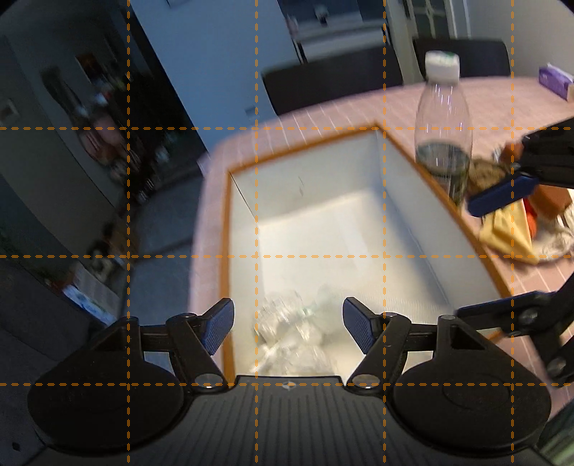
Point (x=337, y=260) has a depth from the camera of 34.2 cm.
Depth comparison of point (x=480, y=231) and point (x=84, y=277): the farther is point (x=84, y=277).
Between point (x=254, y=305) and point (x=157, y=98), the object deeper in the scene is point (x=157, y=98).
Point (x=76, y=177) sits 171.0 cm from the camera.
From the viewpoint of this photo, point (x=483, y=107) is 48.6 cm away.
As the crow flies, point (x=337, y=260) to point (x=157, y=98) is 359.7 cm.
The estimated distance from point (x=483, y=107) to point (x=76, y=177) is 263.8 cm.
